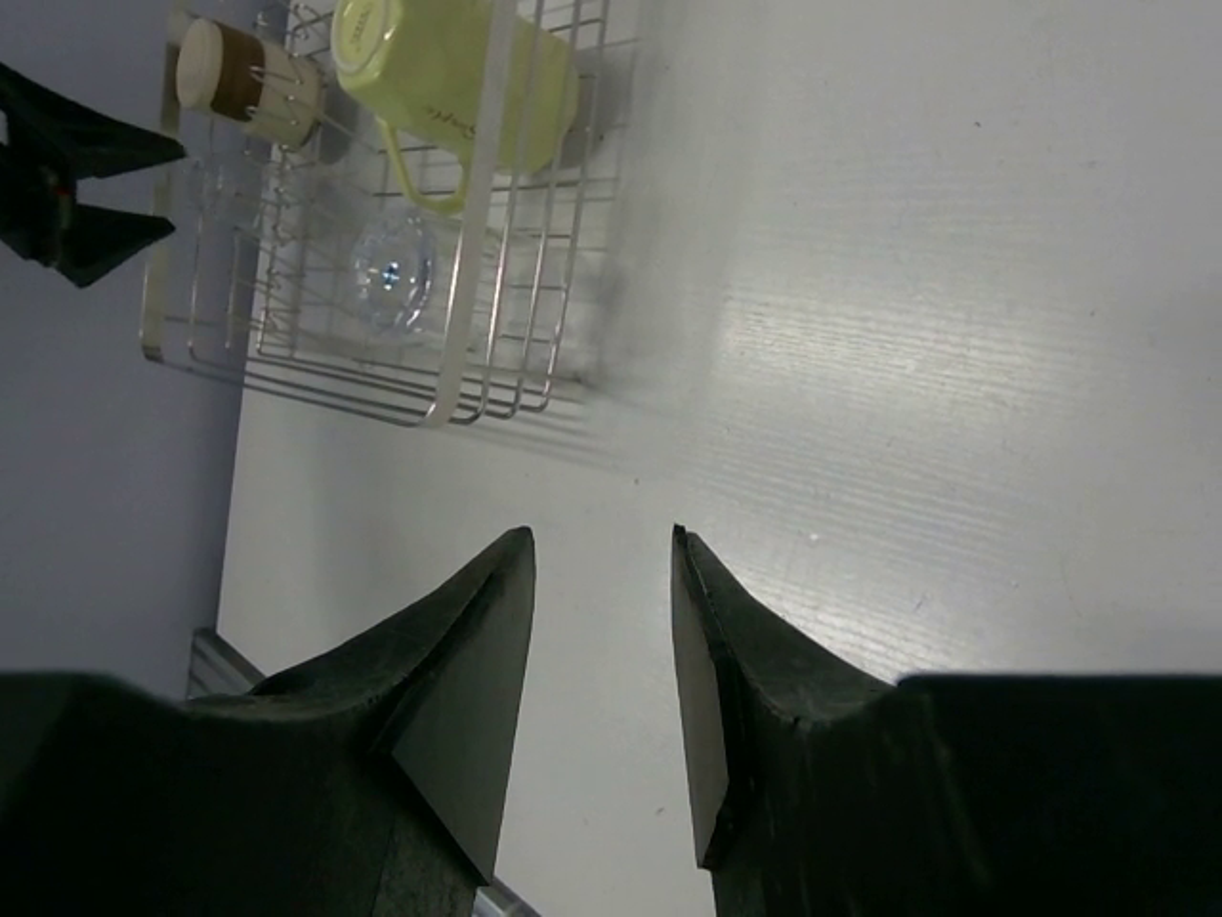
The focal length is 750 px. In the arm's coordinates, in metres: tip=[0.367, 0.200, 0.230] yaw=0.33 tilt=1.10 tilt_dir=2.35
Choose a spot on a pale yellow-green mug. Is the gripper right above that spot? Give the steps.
Pale yellow-green mug: pixel (409, 56)
Spot straight below the gripper: (947, 522)
Gap right in the image ≈ -0.197 m
Gap up in the image ≈ 0.218 m
Image right, in the arm's axes = (cos(yaw), sin(yaw)) = (cos(0.33), sin(0.33)) = (0.946, 0.324)
Image up, in the arm's axes = (-sin(yaw), cos(yaw)) = (-0.324, 0.946)
Move = gap right · image right + gap up · image up = -0.197 · (0.946, 0.324) + 0.218 · (-0.324, 0.946) = (-0.257, 0.142) m
Goal = tip + move = (0.367, 0.200) + (-0.257, 0.142) = (0.110, 0.342) m
Length of the move = √((-0.257)² + 0.142²) = 0.294 m
Lined up (within 0.02 m)? 0.294 ≥ 0.02, so no
